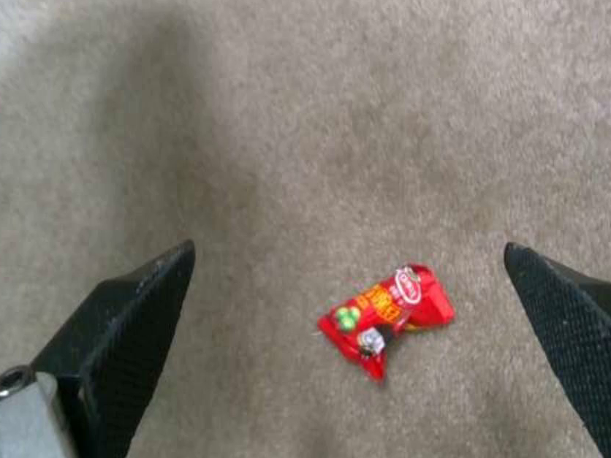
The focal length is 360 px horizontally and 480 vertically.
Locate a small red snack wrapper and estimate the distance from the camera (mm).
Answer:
(387,316), 220 mm

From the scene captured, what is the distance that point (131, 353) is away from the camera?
0.084m

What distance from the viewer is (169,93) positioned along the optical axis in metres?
0.307

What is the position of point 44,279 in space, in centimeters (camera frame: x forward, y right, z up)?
(27.6, -19.7, -2.9)

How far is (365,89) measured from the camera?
0.280 metres

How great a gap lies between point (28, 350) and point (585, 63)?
43.7 centimetres

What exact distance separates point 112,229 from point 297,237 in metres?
0.146

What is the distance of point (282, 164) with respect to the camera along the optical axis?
0.894 feet

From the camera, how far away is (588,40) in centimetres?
26.1

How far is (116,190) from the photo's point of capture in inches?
11.36

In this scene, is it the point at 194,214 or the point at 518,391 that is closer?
the point at 518,391

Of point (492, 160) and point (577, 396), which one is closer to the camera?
point (577, 396)

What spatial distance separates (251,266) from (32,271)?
0.569 feet

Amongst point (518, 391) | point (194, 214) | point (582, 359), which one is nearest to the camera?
point (582, 359)

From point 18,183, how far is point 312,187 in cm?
24.8

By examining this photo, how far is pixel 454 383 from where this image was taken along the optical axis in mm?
214

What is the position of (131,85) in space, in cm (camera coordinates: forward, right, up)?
(31.6, -15.0, 9.3)

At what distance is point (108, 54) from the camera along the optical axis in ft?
1.083
